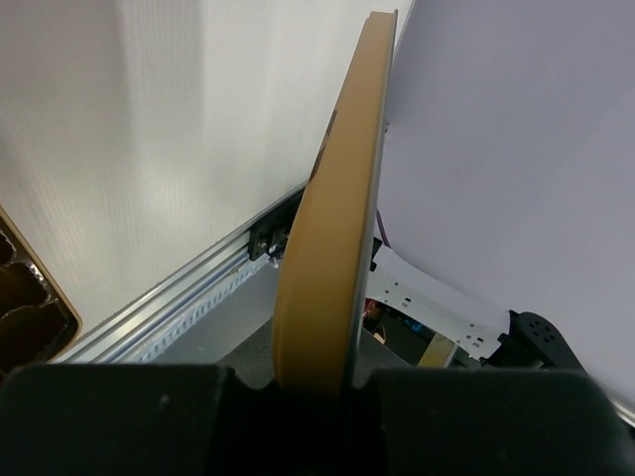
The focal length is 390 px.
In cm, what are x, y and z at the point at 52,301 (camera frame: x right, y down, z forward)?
(-15.4, 3.6, 22.3)

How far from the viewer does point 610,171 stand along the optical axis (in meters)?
0.601

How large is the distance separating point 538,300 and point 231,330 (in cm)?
61.2

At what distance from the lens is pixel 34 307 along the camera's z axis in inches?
8.55

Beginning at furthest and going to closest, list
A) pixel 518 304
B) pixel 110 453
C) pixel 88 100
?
pixel 518 304
pixel 88 100
pixel 110 453

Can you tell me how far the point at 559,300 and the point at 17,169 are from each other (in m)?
0.862

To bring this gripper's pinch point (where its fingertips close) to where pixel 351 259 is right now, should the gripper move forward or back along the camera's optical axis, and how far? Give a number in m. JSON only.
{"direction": "back", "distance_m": 0.085}

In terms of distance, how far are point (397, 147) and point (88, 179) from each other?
0.631 m

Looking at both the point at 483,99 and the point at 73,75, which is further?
the point at 483,99

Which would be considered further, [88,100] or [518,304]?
[518,304]

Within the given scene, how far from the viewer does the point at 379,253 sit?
0.530m

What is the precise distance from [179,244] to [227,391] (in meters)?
0.385

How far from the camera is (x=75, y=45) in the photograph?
0.203 metres

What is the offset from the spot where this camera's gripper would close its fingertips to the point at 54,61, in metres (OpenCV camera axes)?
(-0.134, -0.111, 0.050)

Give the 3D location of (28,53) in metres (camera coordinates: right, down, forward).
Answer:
(-0.141, -0.091, 0.188)

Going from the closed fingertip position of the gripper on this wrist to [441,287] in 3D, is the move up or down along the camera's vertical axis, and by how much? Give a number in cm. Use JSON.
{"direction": "down", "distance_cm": 4.6}

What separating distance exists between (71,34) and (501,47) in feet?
1.983

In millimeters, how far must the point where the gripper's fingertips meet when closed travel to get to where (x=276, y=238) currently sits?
425

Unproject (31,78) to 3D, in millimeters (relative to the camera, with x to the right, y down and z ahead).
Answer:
(-146, -82, 195)

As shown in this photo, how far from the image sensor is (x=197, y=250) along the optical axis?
0.433 meters

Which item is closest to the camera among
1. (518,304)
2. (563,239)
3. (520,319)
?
(520,319)

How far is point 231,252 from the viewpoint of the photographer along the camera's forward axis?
0.505m

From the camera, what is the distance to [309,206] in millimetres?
72

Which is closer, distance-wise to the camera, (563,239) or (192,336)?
(192,336)

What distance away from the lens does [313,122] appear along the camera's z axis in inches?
19.63

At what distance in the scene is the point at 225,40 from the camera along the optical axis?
0.955ft

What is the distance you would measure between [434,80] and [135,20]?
0.570 m
